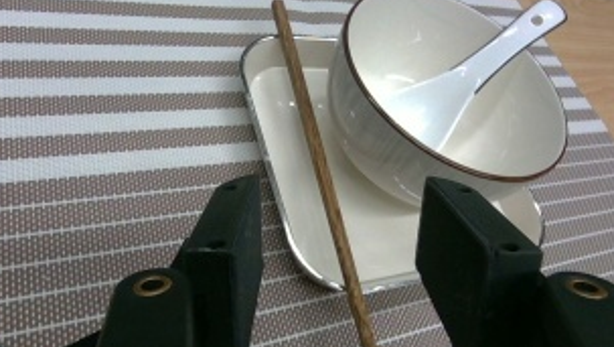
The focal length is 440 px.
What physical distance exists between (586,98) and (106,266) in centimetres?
37.2

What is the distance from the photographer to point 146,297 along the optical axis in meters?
0.067

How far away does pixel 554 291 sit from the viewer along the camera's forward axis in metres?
0.069

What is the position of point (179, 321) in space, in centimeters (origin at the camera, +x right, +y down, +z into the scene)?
(-1.8, 2.1, 6.2)

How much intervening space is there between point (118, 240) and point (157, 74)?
0.096 m

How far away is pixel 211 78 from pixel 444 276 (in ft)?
0.619

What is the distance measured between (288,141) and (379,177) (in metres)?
0.060

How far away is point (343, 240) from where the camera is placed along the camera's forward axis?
19.1 centimetres

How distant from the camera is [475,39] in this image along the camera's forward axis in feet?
0.793

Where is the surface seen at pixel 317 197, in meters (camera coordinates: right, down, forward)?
(0.005, 0.013, 0.222)

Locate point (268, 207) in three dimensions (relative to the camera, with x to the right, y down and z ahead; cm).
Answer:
(-1.9, 1.7, 21.2)

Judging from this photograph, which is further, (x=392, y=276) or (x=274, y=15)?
(x=274, y=15)

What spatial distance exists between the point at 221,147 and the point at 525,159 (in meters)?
0.150

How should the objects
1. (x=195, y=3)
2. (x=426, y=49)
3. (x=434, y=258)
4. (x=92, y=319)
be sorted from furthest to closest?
(x=195, y=3) → (x=426, y=49) → (x=92, y=319) → (x=434, y=258)

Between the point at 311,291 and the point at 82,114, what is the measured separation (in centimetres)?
13.5

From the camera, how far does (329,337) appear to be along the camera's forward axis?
18.7cm

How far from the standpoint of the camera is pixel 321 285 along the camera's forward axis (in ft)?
0.651

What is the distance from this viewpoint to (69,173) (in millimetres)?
190

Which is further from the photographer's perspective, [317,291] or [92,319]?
[317,291]

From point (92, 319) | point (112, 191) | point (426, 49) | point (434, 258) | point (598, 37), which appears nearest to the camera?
point (434, 258)

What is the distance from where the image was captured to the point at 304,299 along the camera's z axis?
193mm

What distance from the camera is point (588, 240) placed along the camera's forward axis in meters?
0.274
